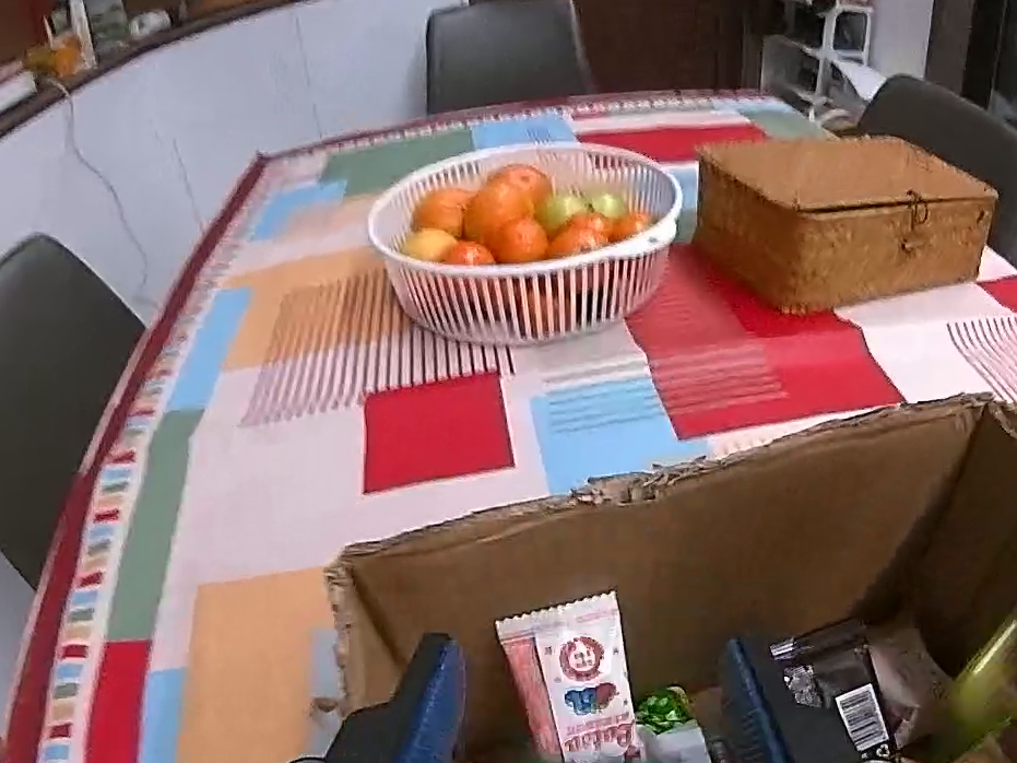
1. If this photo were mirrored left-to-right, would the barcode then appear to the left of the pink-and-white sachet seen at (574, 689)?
Yes
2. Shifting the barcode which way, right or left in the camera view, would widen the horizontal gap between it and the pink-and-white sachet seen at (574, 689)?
Right
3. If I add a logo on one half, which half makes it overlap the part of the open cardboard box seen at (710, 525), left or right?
Right
